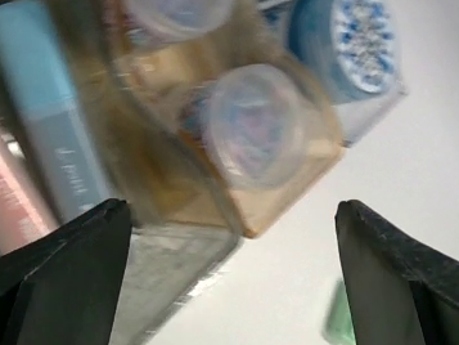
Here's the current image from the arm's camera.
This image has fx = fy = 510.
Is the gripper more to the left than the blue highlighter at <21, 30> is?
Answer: No
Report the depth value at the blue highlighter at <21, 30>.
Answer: 187 mm
